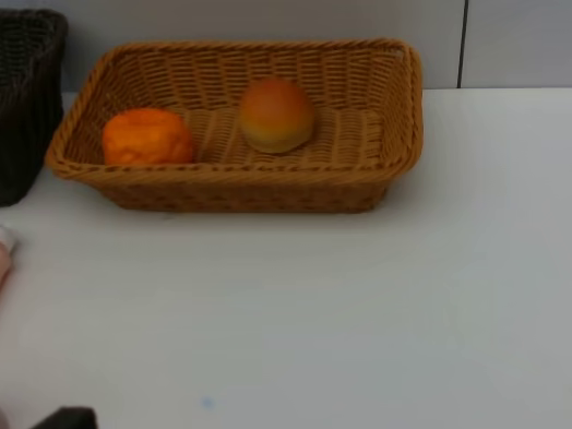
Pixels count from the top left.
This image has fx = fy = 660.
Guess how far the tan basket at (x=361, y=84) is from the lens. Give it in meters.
That's 0.619 meters.
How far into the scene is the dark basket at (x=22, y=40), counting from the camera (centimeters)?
Roughly 61.6 centimeters.
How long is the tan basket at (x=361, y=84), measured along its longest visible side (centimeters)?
I'd put the tan basket at (x=361, y=84) at 28.9 centimeters.
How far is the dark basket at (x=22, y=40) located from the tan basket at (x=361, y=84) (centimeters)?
Looks like 31.8 centimeters.
